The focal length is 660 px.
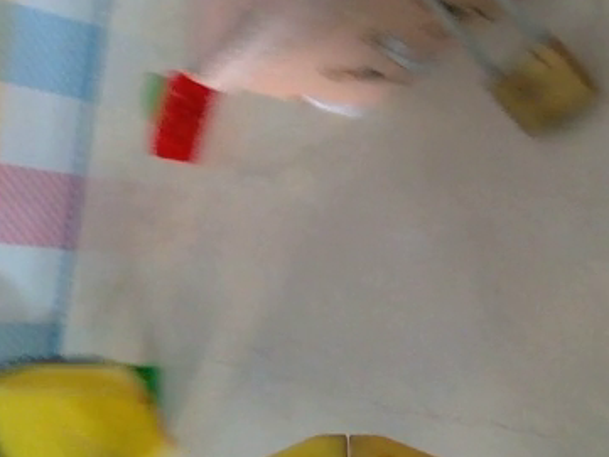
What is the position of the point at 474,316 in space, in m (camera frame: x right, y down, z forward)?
(0.069, 0.035, 0.264)

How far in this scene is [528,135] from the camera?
251 mm

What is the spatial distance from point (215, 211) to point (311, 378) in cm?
15.5

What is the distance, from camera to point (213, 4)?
293 millimetres

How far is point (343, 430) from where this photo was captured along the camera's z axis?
1.061 feet

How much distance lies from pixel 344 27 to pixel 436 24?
39 mm

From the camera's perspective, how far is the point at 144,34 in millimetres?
607

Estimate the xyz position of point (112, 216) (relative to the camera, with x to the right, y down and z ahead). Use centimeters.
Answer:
(-17.7, -1.1, 62.3)

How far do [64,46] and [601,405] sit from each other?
0.714 m

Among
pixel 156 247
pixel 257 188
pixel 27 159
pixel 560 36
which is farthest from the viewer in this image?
pixel 27 159

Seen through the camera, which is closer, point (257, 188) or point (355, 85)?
point (355, 85)

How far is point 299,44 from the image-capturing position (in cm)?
27.4

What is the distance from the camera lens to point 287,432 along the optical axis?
36.1 centimetres

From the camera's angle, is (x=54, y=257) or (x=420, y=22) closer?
(x=420, y=22)

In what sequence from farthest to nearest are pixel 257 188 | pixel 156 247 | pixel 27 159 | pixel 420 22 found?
pixel 27 159 → pixel 156 247 → pixel 257 188 → pixel 420 22

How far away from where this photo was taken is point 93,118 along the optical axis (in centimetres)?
70.4

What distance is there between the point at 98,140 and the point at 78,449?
543 mm

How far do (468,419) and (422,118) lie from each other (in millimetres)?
132

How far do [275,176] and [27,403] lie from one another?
236 millimetres

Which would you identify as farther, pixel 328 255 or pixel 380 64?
pixel 328 255

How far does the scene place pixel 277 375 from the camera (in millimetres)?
374

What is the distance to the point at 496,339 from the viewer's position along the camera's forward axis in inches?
9.99

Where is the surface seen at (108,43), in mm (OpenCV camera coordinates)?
(-200, -191, 689)
